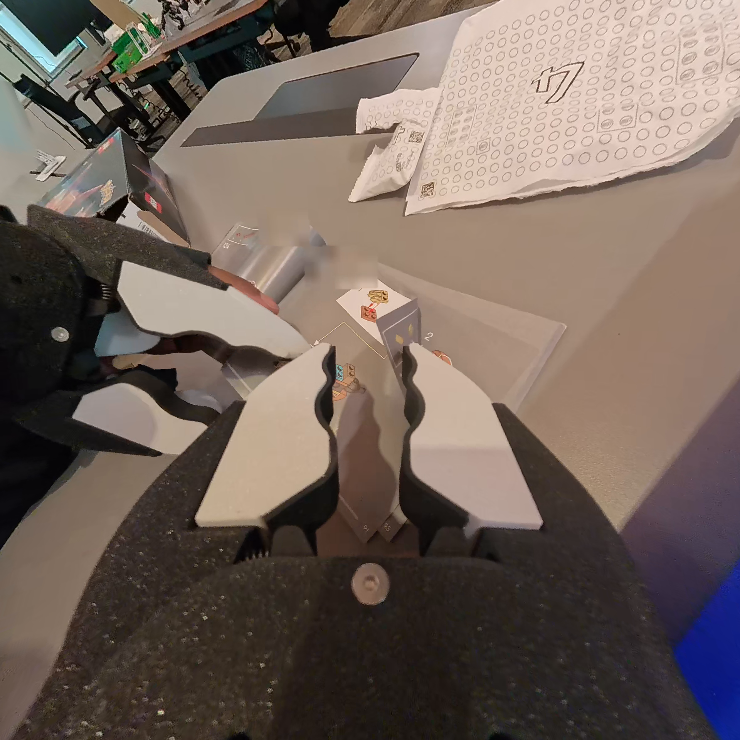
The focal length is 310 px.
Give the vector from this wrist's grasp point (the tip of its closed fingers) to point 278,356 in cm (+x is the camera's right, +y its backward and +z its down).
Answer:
(-4.5, -0.9, 0.3)

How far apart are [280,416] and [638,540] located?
0.14m

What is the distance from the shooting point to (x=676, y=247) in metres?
0.16

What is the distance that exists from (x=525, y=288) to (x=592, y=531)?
152 millimetres

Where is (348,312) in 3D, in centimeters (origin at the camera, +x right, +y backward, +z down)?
(-1.5, -22.1, -4.1)

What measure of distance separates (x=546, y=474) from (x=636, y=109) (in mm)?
229

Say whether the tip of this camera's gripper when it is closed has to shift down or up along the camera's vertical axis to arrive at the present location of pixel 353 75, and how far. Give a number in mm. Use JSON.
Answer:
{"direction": "up", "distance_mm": 365}

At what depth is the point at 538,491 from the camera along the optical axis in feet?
0.23

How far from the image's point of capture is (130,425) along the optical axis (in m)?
0.15

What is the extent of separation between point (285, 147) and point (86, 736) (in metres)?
0.48

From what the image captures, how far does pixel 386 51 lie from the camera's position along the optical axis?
0.39 m

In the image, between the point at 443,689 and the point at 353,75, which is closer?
the point at 443,689

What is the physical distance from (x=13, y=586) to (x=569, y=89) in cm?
55.6

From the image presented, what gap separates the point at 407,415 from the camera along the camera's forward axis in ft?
0.36

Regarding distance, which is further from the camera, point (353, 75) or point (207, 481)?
point (353, 75)

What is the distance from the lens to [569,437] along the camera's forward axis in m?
0.14

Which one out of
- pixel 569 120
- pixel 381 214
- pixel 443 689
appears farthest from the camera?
pixel 381 214

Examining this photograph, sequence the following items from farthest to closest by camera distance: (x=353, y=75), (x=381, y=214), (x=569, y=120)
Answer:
(x=353, y=75) → (x=381, y=214) → (x=569, y=120)

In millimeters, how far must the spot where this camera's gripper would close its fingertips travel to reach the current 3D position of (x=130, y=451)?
126

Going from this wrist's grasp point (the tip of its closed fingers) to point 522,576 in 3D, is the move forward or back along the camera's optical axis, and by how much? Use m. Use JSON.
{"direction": "back", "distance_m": 0.093}

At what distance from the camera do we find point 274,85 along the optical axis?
49.8 cm

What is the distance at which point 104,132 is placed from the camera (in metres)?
3.13

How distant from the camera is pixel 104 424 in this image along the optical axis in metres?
0.14

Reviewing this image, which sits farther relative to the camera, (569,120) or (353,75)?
(353,75)

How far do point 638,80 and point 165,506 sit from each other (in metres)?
0.30

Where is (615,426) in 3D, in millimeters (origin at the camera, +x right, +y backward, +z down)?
(109, -138, 25)

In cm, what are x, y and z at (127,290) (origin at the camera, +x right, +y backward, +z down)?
(-10.3, -13.2, -3.4)
